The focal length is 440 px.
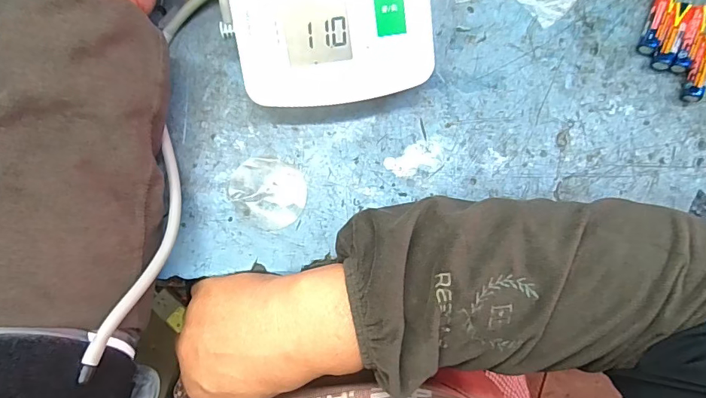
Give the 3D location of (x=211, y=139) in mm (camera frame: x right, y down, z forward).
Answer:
(-106, -44, 333)

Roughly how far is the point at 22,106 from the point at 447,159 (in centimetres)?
26.6

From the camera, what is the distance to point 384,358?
249 mm

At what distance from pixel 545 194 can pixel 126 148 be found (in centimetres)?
28.8

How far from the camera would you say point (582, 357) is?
0.816 ft

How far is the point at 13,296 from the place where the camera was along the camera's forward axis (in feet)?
0.77

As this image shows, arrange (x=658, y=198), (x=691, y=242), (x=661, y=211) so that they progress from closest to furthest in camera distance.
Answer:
(x=691, y=242) < (x=661, y=211) < (x=658, y=198)

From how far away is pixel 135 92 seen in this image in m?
0.27

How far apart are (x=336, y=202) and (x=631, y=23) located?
26.2 cm

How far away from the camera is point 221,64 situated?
0.34m

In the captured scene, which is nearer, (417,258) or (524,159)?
(417,258)

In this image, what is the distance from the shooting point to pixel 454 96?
0.34m

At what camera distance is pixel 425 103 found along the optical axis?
340 millimetres

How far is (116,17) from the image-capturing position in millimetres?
257

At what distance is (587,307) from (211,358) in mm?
231

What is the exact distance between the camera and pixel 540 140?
1.112 feet

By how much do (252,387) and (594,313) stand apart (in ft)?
0.69

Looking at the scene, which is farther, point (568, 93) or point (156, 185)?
point (568, 93)

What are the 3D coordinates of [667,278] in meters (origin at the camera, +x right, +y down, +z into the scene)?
(0.164, 0.042, 0.232)

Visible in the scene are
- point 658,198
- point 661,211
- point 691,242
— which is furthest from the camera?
point 658,198

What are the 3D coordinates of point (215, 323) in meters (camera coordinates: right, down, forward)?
(-0.092, 0.083, 0.291)

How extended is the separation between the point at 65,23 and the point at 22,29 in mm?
22
